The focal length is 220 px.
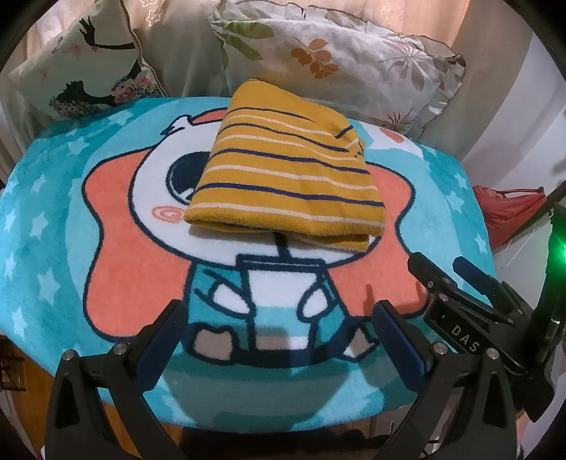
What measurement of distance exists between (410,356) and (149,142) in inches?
15.02

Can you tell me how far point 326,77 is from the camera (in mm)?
296

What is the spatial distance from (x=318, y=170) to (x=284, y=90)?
0.23 meters

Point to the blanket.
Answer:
(46,226)

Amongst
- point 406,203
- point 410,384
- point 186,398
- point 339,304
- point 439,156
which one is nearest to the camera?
point 410,384

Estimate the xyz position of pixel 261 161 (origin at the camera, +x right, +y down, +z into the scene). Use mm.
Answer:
(-19, -75, 208)

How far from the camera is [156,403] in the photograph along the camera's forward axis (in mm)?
139

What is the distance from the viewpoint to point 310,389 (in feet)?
0.57

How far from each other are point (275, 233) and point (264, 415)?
0.20m

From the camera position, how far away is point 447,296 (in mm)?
96

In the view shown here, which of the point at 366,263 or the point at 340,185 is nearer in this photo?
the point at 340,185

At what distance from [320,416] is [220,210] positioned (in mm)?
227

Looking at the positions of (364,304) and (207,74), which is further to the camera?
(207,74)

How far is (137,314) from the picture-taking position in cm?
17.6

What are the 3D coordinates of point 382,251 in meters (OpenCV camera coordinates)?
(0.130, 0.020, 0.258)

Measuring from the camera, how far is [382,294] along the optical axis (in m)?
0.23

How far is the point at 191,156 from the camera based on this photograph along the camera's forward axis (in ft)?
0.88

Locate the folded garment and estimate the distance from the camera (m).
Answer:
(287, 170), 0.212 m

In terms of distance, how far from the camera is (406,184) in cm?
31.9
